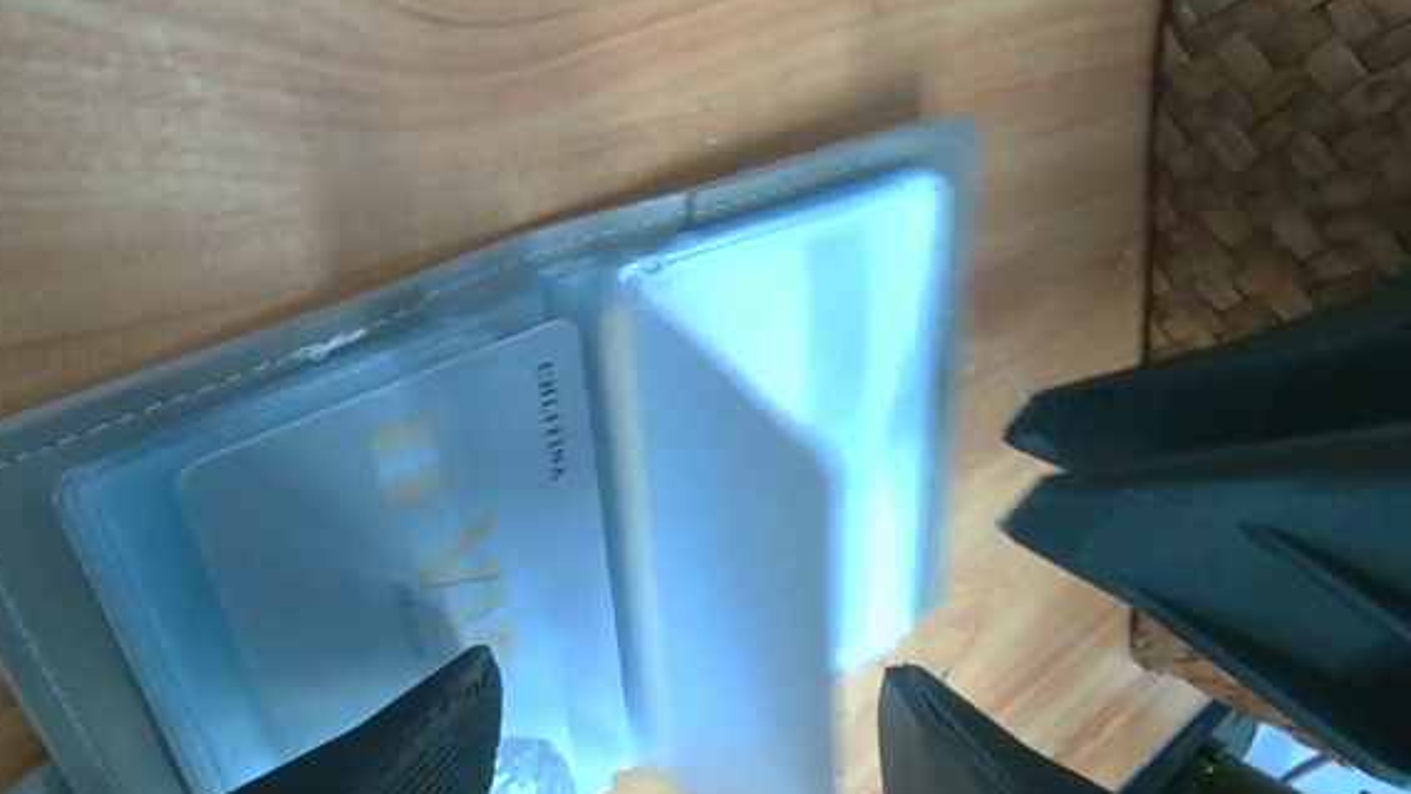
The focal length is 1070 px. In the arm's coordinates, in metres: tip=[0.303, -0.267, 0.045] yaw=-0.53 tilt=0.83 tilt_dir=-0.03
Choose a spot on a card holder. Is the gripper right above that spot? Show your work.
Card holder: at (579, 455)
Going straight down, the gripper lands at: (578, 599)
Offset right in the picture ≈ 0.001 m
Offset up in the picture ≈ 0.024 m
Picture right, in the arm's axes = (cos(yaw), sin(yaw)) = (cos(-0.53), sin(-0.53)) = (0.863, -0.506)
Picture up, in the arm's axes = (-sin(yaw), cos(yaw)) = (0.506, 0.863)
Move = offset right × picture right + offset up × picture up = 0.001 × (0.863, -0.506) + 0.024 × (0.506, 0.863) = (0.013, 0.020) m
Target = tip + move = (0.303, -0.267) + (0.013, 0.020) = (0.316, -0.247) m
Length of the move = √(0.013² + 0.020²) = 0.024 m
Lined up (within 0.02 m)? 0.024 ≥ 0.02, so no
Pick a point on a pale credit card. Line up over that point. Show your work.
Pale credit card: at (395, 522)
Going straight down, the gripper lands at: (578, 599)
Offset right in the picture ≈ -0.028 m
Offset up in the picture ≈ 0.023 m
Picture right, in the arm's axes = (cos(yaw), sin(yaw)) = (cos(-0.53), sin(-0.53)) = (0.863, -0.506)
Picture up, in the arm's axes = (-sin(yaw), cos(yaw)) = (0.506, 0.863)
Move = offset right × picture right + offset up × picture up = -0.028 × (0.863, -0.506) + 0.023 × (0.506, 0.863) = (-0.013, 0.034) m
Target = tip + move = (0.303, -0.267) + (-0.013, 0.034) = (0.290, -0.233) m
Length of the move = √((-0.013)² + 0.034²) = 0.036 m
Already lined up (within 0.02 m)? 0.036 ≥ 0.02, so no
